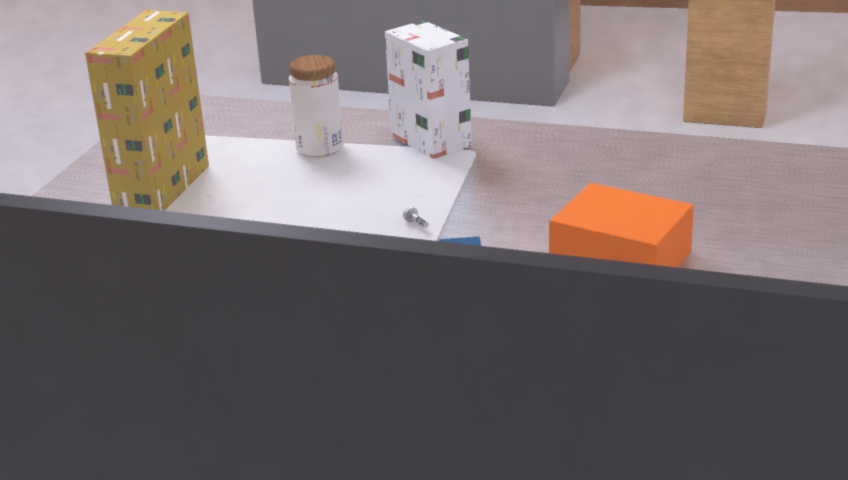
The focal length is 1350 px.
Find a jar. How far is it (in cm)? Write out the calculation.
Position in the image: (315, 106)
Endpoints: (311, 55), (320, 157)
Apparent span = sqrt((320 - 311)**2 + (157 - 55)**2) = 102 px
Real span ~ 13.7 cm
Depth = focal length * real span / apparent span = 1350 * 13.7 / 102 = 181.3 cm
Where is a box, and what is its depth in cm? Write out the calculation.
Position in the image: (429, 88)
Endpoints: (425, 21), (433, 158)
Apparent span = sqrt((433 - 425)**2 + (158 - 21)**2) = 137 px
Real span ~ 18.5 cm
Depth = focal length * real span / apparent span = 1350 * 18.5 / 137 = 182.3 cm
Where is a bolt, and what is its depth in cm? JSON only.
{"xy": [413, 216], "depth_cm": 162.9}
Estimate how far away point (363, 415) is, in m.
1.070
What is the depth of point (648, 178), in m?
1.724
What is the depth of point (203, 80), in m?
3.894
